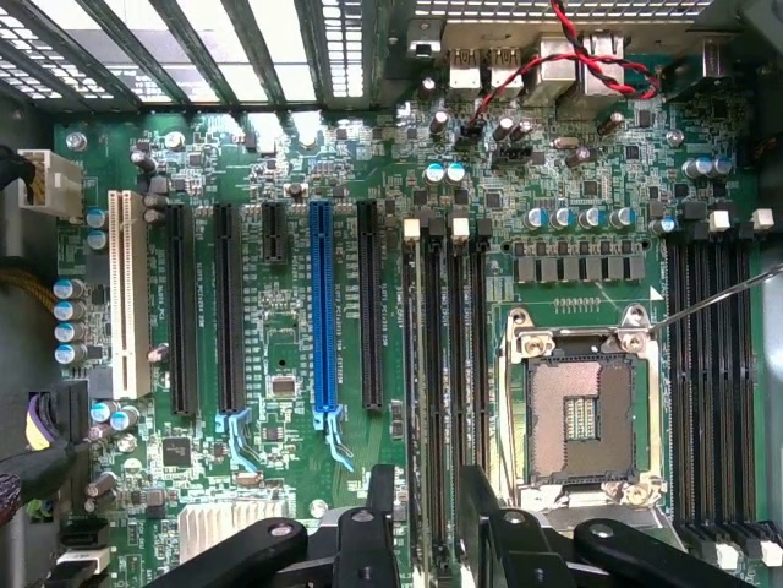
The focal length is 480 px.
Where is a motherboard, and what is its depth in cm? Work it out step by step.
Location: (313, 299)
Opposite edges: (60, 344), (760, 336)
Size in the image = √((760 − 60)² + (344 − 336)²) = 700 px
Physical size ≈ 32.1 cm
Depth = focal length × physical size ÷ size in the image = 480 × 32.1 ÷ 700 = 22.0 cm
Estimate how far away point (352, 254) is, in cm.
21.8
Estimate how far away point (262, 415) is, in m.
0.215
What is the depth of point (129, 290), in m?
0.198
